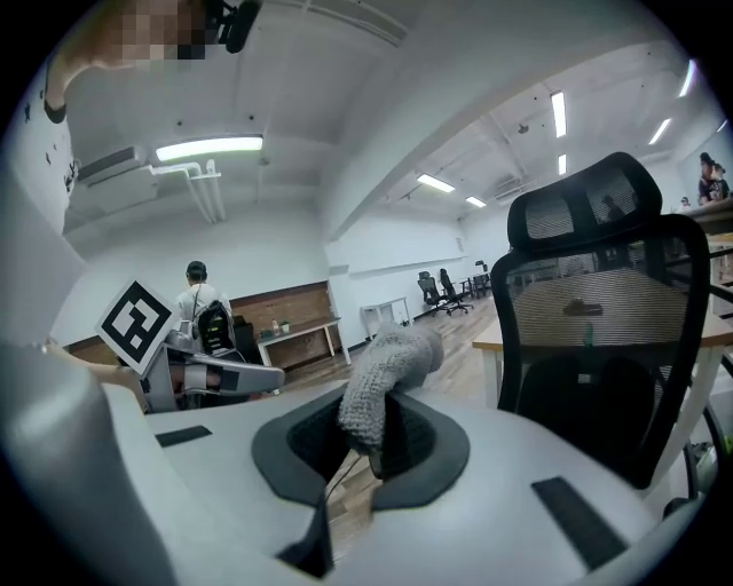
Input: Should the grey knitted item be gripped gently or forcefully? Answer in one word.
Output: Gently
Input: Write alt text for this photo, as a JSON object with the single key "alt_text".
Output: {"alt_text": "Fisheye view from a gripper in a bright white room, with a grey knitted item in front and a black mesh chair to the right."}
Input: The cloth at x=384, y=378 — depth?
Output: 0.09 m
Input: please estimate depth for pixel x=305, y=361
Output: 2.84 m
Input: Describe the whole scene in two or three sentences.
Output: This is a wide fisheye view of a bright, white-walled workspace with a wood-look floor and long ceiling lights. A grey knitted item is in the foreground near the gripper, with a black mesh office chair by a table on the right. Further back are more chairs and tables, and someone in a dark cap with a black backpack is on the left.
